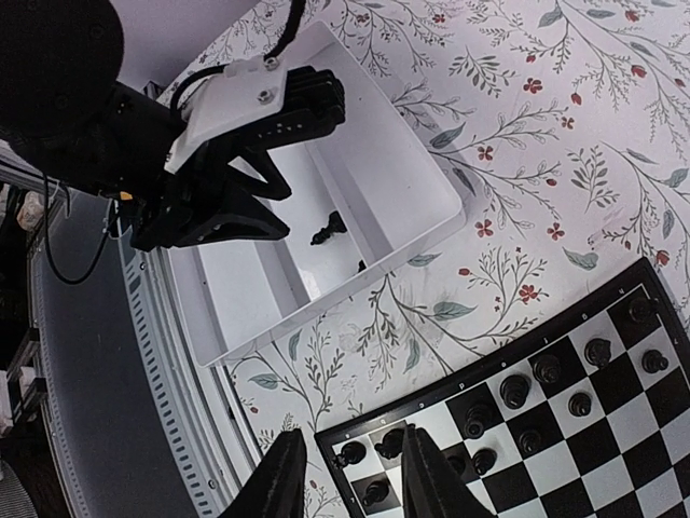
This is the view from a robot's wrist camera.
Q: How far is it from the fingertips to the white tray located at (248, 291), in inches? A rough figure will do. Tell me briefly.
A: Distance from the fingertips to the white tray: 10 inches.
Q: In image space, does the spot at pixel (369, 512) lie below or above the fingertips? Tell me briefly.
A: In the photo, the spot at pixel (369, 512) is below the fingertips.
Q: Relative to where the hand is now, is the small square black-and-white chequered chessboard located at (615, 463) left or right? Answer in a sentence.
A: To grasp the small square black-and-white chequered chessboard, the jaws have to slide right.
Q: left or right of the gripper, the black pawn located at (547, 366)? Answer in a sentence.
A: The side of the gripper that the black pawn located at (547, 366) is on is the right.
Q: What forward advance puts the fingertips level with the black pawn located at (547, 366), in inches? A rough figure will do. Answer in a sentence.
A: For the fingertips to be even with the black pawn located at (547, 366), the arm must advance 4 inches.
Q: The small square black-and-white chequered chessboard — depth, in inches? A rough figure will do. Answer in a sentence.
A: Looking through the camera, the small square black-and-white chequered chessboard is about 7 inches away.
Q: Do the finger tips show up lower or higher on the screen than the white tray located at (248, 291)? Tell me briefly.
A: The finger tips are lower in the image.
